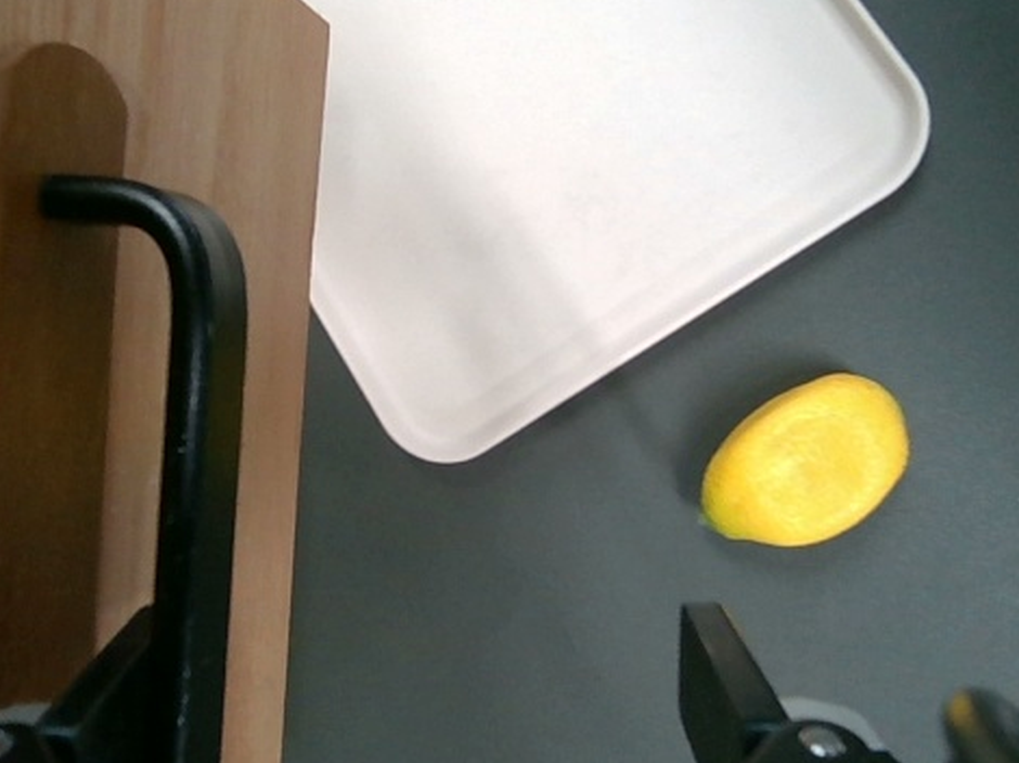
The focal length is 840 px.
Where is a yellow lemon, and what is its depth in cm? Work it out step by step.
Location: (803, 471)
Opposite edges: (713, 528), (897, 406)
Size in pixels = √((897 - 713)² + (528 - 406)²) = 221 px
Actual size ≈ 8.4 cm
Depth = focal length × actual size / size in pixels = 840 × 8.4 / 221 = 31.9 cm
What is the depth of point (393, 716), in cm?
40.3
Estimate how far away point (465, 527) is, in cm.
39.2
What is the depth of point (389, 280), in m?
0.397
